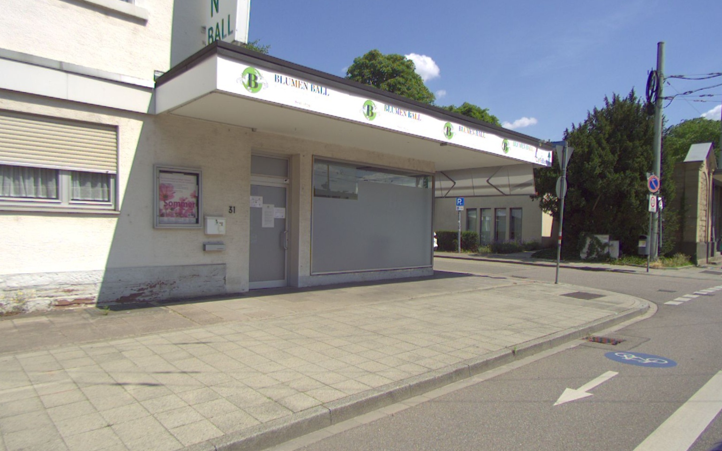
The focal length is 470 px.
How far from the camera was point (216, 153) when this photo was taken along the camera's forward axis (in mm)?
8338

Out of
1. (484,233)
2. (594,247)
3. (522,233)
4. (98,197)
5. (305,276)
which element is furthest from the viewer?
(484,233)

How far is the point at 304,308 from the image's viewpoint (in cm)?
737

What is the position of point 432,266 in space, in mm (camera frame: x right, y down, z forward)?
(2357, 1316, 15691)

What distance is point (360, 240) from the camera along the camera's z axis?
11.0m

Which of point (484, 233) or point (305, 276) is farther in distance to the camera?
point (484, 233)

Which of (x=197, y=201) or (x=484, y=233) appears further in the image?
(x=484, y=233)

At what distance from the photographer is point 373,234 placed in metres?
11.3

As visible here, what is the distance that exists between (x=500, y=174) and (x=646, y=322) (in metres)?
6.60

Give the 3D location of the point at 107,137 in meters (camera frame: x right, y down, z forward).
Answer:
(-3.95, -1.32, 7.02)

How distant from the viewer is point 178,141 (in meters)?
7.78

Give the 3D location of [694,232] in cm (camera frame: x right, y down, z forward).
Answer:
(1455, 30, 2153)

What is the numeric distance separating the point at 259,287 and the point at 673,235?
1964 centimetres

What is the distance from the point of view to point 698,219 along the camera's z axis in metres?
21.4

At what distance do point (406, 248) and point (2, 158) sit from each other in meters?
8.72

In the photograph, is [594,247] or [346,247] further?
[594,247]

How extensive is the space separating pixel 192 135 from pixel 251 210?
186 cm

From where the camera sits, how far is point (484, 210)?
30276mm

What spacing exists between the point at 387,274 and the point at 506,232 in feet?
63.8

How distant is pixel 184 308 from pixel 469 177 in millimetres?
10211

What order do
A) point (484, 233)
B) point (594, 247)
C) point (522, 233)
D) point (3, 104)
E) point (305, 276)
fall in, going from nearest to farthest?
1. point (3, 104)
2. point (305, 276)
3. point (594, 247)
4. point (522, 233)
5. point (484, 233)

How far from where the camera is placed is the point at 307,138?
32.1 ft

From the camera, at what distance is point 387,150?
1152 centimetres
